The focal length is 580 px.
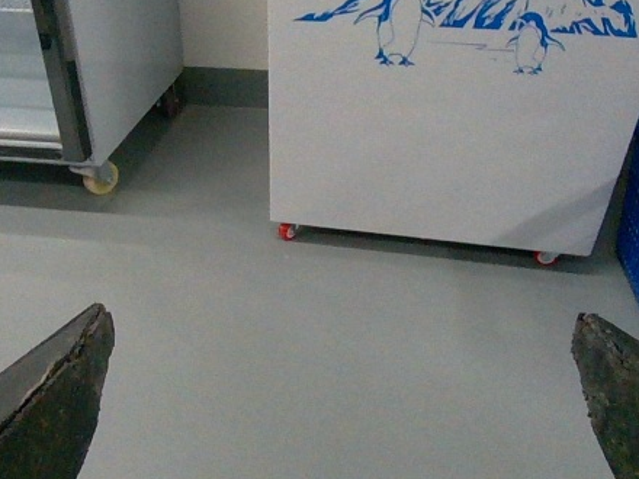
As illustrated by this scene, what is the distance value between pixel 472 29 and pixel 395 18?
0.098 metres

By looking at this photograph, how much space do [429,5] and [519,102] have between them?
17.8 centimetres

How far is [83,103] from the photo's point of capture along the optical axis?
0.877 m

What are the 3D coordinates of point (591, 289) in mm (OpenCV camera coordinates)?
(432, 79, 946)

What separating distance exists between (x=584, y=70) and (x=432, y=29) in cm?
19.9

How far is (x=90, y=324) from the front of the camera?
9.0 cm

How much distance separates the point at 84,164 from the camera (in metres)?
0.926

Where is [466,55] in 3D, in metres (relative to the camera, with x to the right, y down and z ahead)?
(0.191, -0.238, 0.749)

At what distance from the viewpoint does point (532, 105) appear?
0.774 metres

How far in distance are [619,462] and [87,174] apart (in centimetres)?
105.2

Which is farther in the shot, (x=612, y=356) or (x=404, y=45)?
(x=404, y=45)

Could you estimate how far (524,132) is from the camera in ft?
2.617

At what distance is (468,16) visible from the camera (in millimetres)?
720

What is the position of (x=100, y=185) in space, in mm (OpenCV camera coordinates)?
(-407, -101, 1055)

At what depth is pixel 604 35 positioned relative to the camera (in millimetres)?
708

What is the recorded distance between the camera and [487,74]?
758mm

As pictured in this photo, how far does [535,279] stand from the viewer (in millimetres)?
956

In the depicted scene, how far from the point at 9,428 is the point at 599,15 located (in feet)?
2.578

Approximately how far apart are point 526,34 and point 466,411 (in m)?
0.475

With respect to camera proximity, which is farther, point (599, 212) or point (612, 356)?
point (599, 212)
